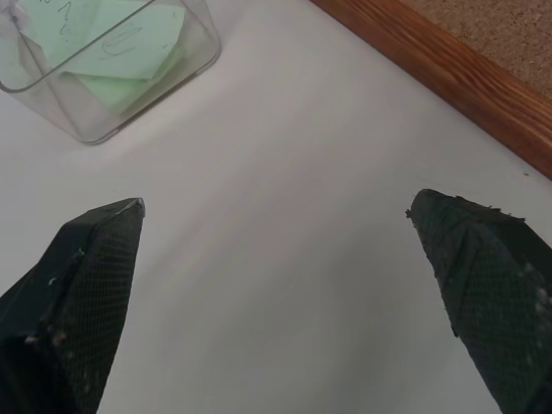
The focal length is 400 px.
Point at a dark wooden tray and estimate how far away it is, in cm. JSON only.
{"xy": [522, 118], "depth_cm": 15.7}
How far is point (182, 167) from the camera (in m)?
0.190
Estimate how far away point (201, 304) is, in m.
0.156
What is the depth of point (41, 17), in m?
0.231
